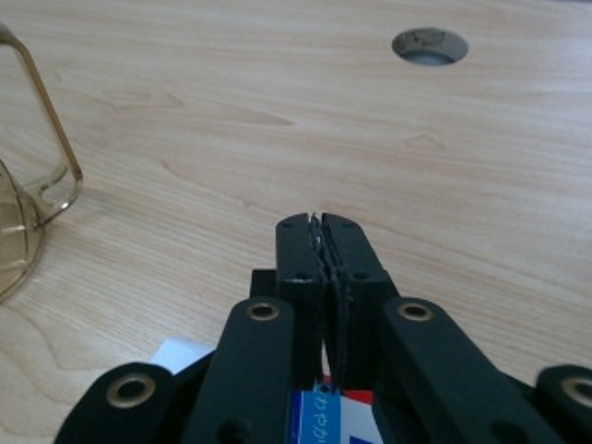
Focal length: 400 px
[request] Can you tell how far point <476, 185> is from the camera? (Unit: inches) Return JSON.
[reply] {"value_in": 7.8}
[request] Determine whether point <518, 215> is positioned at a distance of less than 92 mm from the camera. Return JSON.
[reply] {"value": false}
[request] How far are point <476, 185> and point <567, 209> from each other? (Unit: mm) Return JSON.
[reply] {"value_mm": 39}
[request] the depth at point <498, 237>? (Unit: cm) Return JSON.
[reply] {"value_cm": 17.8}
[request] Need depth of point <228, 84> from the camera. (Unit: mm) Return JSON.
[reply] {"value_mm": 259}
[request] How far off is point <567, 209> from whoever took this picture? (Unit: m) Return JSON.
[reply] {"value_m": 0.186}
